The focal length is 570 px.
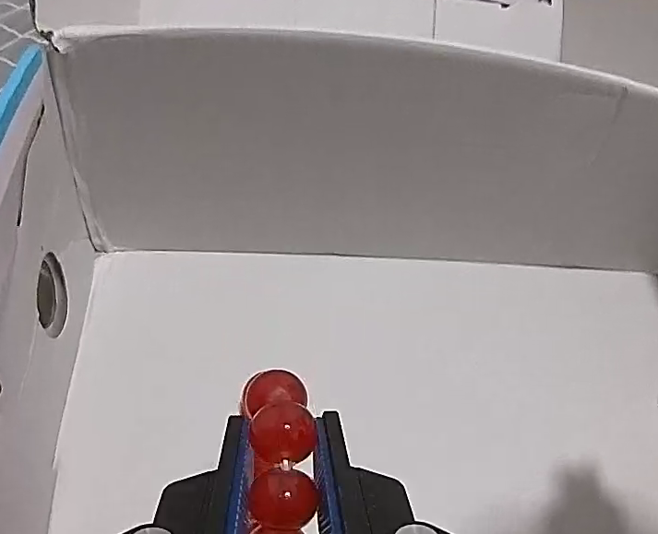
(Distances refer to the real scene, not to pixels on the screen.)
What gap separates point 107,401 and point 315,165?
0.133 meters

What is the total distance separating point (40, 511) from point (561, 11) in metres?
0.506

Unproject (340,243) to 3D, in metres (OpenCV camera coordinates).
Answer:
(0.006, -0.011, 0.279)

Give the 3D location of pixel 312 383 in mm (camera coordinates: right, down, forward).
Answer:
(-7, 50, 239)

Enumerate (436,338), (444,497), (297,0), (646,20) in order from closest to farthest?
1. (444,497)
2. (436,338)
3. (646,20)
4. (297,0)

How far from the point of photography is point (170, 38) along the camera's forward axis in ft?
0.617

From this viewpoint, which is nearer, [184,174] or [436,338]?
[184,174]

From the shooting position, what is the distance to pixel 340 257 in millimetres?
285

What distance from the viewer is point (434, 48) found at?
0.202 meters

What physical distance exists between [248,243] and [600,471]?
0.654 ft

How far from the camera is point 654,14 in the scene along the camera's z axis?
0.307 meters

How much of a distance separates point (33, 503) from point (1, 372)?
55 mm

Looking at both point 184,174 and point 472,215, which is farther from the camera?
point 472,215

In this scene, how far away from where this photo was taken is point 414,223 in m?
0.272

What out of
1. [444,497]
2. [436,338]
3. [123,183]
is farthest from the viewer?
[436,338]

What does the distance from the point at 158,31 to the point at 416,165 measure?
0.121 meters

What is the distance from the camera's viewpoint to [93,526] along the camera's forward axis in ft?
0.611

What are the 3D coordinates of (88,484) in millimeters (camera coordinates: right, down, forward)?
(-93, 85, 196)

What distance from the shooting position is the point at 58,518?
18.5cm

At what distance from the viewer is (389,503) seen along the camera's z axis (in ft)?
0.279

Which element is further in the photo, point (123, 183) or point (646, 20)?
point (646, 20)

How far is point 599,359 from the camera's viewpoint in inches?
10.53

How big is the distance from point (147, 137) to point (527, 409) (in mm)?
204
